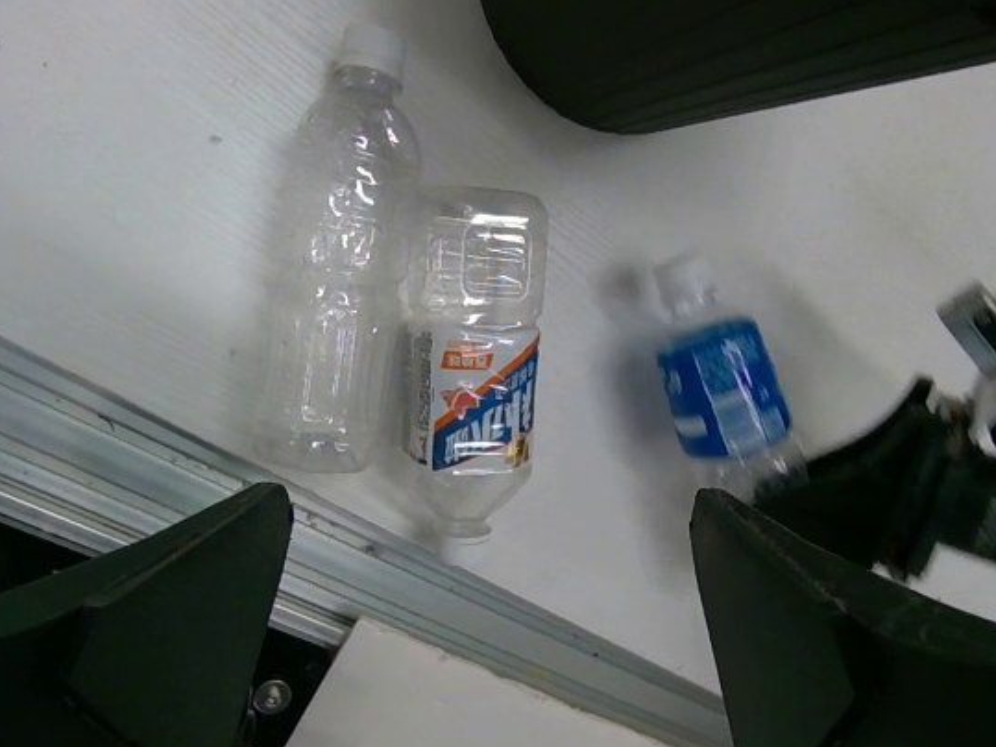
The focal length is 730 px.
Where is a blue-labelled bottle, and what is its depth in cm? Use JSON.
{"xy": [734, 422], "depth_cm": 39.5}
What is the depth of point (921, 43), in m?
0.211
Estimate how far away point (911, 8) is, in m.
0.196
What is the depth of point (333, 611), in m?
0.416
